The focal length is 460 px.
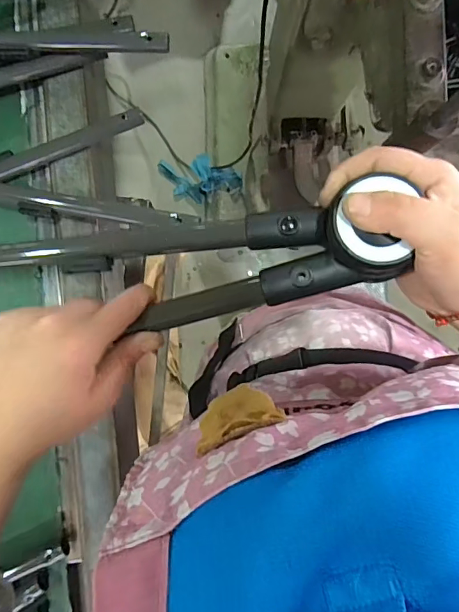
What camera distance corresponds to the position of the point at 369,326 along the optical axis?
408 mm

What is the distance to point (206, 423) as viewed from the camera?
25.5 cm

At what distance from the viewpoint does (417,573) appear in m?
0.166

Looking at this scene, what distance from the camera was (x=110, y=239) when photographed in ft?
1.588

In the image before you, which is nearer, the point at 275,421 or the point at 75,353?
the point at 275,421

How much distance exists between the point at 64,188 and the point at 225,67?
37.08 inches

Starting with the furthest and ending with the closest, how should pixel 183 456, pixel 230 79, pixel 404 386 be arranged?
pixel 230 79, pixel 183 456, pixel 404 386

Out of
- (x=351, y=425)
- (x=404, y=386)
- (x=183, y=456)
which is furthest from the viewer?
(x=183, y=456)

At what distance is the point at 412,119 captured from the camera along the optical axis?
0.427 m

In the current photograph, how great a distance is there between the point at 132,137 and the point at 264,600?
1.342 meters

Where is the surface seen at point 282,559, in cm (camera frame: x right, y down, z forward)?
(2.0, 9.4, 18.2)

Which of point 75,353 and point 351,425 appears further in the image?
point 75,353

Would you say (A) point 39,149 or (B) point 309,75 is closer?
(A) point 39,149

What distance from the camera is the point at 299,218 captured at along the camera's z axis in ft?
0.928

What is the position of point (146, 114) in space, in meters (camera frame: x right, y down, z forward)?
(-0.246, -0.564, 1.305)

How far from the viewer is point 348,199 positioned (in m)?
0.248

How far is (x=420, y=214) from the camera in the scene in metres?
0.233

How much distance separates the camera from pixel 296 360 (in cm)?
37.2

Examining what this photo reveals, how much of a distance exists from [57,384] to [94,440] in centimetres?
23.8

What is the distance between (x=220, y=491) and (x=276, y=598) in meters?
0.044

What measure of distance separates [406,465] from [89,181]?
41.7 cm

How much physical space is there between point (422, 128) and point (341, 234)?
0.235 meters

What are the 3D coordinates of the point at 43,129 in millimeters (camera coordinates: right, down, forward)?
(-206, -196, 490)
